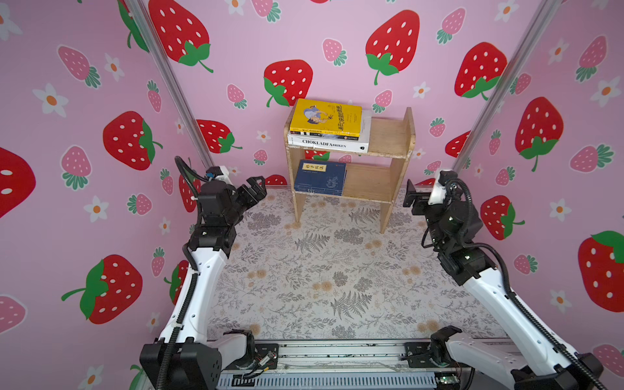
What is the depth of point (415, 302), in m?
0.866
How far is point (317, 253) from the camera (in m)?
1.000
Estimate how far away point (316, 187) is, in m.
0.908
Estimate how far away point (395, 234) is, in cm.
106.5
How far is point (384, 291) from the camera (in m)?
0.893
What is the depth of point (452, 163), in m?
1.171
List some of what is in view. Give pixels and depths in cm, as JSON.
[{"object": "blue book", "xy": [325, 177], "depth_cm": 91.3}]
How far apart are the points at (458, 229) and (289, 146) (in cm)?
54.2
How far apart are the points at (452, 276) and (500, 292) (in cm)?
8.7
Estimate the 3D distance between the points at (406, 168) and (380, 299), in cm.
48.2
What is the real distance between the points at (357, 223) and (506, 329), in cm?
69.2
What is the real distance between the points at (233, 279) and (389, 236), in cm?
67.4
